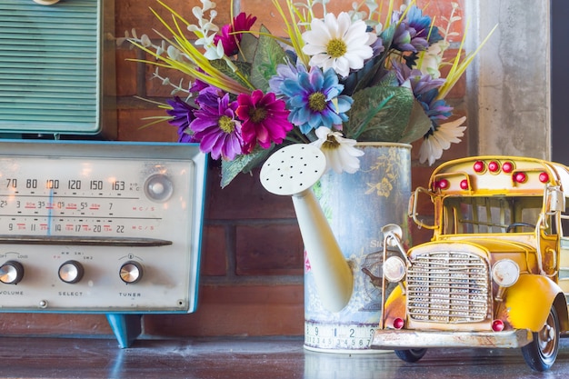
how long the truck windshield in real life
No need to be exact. 10 cm
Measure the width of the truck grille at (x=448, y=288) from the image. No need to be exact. 7 cm
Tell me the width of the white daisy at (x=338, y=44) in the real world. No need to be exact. 7 cm
